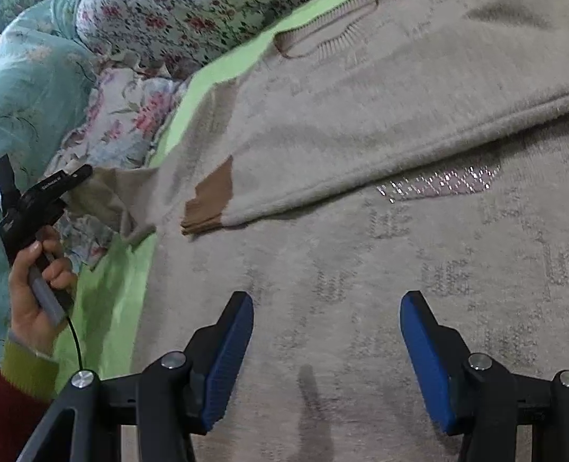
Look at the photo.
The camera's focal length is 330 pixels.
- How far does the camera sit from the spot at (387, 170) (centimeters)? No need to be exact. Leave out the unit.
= 19
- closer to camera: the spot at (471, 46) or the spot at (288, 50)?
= spot at (471, 46)
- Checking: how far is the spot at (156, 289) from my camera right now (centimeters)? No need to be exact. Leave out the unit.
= 34
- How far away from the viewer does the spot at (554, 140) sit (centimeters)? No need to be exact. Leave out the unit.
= 13
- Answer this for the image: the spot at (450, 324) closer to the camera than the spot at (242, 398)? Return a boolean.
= true
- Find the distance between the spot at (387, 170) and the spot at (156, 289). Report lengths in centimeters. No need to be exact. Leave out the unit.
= 27
